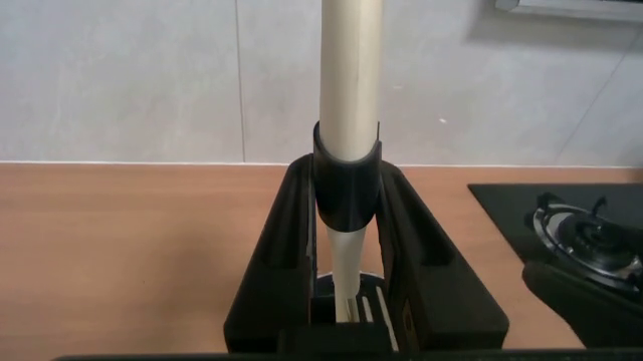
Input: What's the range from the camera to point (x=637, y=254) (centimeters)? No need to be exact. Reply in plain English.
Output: It's about 56 centimeters away.
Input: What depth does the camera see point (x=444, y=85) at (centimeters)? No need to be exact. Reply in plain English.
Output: Approximately 73 centimeters.
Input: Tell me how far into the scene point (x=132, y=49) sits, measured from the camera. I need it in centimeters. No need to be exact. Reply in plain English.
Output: About 58 centimeters from the camera.
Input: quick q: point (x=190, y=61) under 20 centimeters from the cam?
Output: nope
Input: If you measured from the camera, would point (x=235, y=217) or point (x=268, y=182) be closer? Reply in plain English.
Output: Pretty sure it's point (x=235, y=217).
